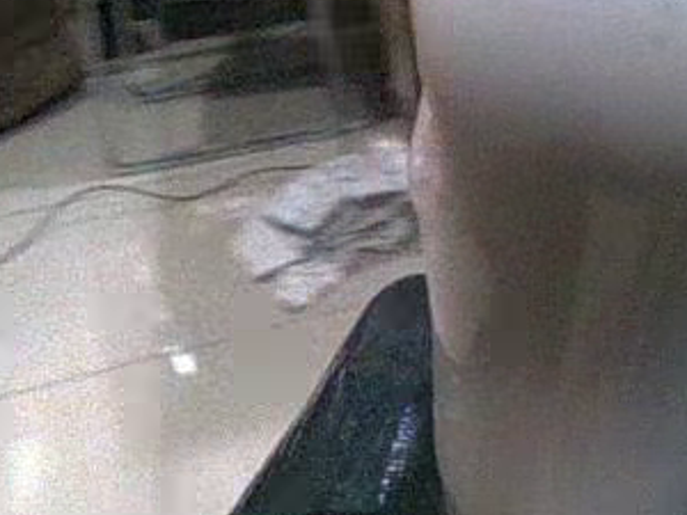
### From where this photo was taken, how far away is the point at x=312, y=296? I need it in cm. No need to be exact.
Estimated at 118 centimetres.

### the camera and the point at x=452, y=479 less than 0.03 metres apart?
No

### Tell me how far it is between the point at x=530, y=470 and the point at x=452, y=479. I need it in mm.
Around 6 millimetres, point to point.

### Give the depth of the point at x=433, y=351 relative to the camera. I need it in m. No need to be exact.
0.06 metres or so.

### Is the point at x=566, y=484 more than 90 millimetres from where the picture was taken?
No

